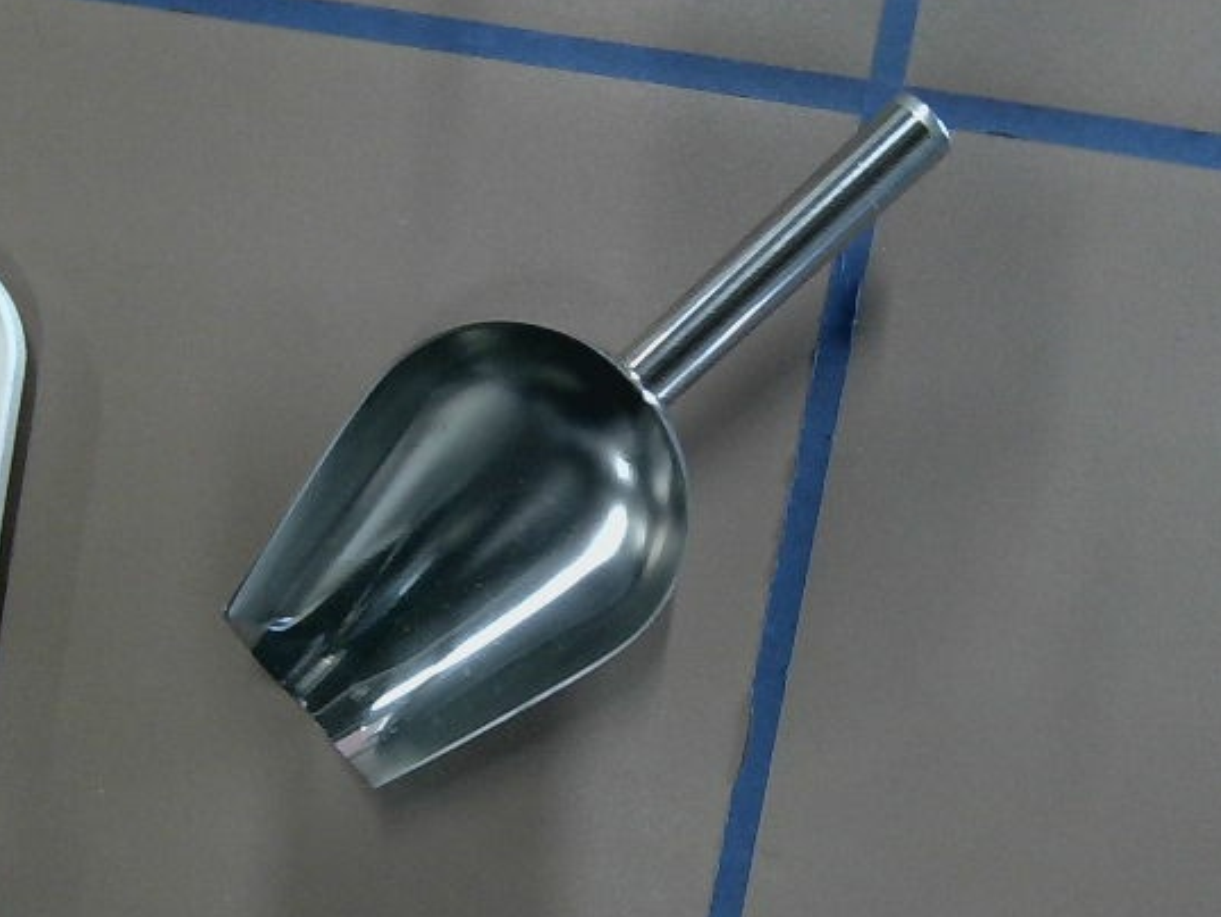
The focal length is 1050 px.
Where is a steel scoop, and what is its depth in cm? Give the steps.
Position in the image: (482, 539)
Edge pixels: (307, 709), (916, 100)
Size in the image = √((916 - 307)² + (709 - 100)²) = 861 px
Physical size ≈ 21.8 cm
Depth = focal length · physical size / size in the image = 1050 · 21.8 / 861 = 26.6 cm
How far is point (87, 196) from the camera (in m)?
0.297
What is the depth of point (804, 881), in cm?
30.3
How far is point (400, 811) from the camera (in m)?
0.307
